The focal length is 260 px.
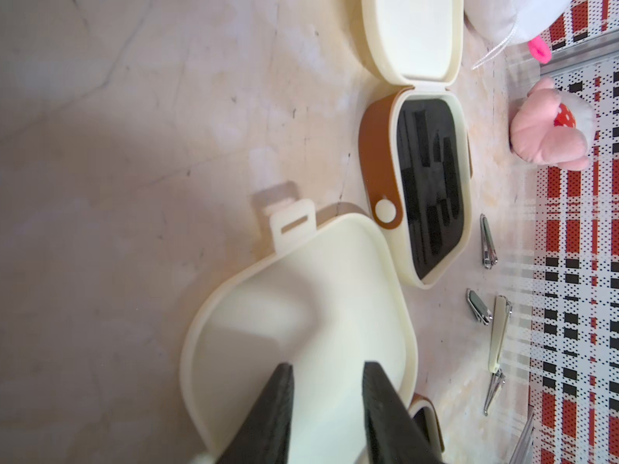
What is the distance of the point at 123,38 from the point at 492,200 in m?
0.352

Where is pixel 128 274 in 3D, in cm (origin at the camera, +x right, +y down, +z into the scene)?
(-4.7, 1.0, 7.2)

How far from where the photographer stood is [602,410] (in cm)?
47.5

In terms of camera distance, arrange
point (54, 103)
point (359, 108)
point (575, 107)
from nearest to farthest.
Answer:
point (54, 103) < point (359, 108) < point (575, 107)

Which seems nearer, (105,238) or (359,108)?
(105,238)

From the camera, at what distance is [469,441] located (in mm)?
264

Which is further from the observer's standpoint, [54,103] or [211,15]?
[211,15]

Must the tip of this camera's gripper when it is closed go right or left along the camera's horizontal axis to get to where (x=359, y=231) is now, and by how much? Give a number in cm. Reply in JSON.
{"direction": "right", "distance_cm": 1.9}

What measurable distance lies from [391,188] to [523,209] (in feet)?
1.468

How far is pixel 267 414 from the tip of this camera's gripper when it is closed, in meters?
0.030

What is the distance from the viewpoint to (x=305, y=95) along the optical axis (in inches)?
4.18

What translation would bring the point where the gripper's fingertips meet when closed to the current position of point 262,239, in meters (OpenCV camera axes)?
(-0.023, -0.047, 0.001)

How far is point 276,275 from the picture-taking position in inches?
3.87

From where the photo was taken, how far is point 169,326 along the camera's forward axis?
79 millimetres

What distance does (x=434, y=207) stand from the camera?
16.6 centimetres

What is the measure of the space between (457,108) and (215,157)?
0.168 metres

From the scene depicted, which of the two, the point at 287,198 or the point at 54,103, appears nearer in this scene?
the point at 54,103

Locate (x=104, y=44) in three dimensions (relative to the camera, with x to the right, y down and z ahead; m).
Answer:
(-0.050, -0.043, 0.066)

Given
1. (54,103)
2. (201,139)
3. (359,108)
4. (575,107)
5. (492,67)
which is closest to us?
(54,103)

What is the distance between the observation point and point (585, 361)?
0.497 m

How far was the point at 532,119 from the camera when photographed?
314 millimetres

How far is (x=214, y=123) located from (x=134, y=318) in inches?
2.26

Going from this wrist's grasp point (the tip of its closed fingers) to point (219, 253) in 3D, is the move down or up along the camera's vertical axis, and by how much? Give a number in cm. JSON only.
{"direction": "up", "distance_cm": 4.3}

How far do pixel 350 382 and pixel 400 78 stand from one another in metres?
0.139

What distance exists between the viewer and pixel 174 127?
77 millimetres

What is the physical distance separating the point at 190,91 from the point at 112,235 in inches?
1.71

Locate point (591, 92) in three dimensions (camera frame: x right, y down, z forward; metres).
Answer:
(0.602, -0.279, 0.513)
